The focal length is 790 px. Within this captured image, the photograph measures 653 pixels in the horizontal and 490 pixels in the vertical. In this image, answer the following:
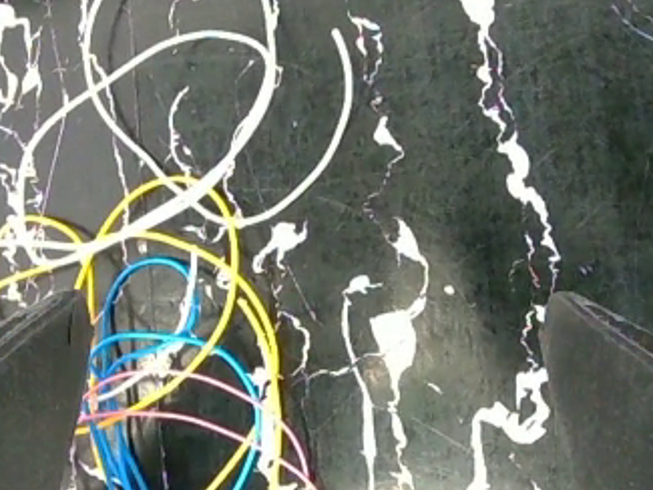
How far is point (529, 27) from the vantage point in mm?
223

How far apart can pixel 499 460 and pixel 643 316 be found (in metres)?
0.058

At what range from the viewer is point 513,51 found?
225 mm

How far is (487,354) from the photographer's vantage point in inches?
9.03

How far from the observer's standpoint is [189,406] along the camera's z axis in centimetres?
27.0

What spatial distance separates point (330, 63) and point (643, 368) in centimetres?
16.6

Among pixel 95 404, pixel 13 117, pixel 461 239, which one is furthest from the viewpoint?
pixel 13 117

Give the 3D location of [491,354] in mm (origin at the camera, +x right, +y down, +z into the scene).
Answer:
(47, 31, 229)

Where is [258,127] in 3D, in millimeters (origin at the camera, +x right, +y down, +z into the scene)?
(-22, -39, 258)

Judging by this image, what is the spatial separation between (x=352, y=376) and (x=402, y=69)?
3.77 inches

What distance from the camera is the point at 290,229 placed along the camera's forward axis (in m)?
0.254

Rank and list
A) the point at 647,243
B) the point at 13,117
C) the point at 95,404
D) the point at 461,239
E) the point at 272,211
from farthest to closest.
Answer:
the point at 13,117 → the point at 95,404 → the point at 272,211 → the point at 461,239 → the point at 647,243

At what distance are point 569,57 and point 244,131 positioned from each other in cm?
10.5

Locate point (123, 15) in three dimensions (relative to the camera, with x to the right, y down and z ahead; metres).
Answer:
(-0.073, -0.083, 0.280)

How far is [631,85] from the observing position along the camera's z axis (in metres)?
0.212

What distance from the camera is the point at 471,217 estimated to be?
9.07 inches

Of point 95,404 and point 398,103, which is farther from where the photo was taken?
point 95,404

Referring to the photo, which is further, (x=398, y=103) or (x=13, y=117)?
(x=13, y=117)

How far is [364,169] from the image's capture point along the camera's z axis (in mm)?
243

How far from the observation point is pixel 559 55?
0.219 metres

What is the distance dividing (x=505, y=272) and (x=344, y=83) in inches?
3.02

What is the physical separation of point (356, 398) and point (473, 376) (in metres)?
0.038

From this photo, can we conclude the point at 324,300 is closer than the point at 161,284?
Yes
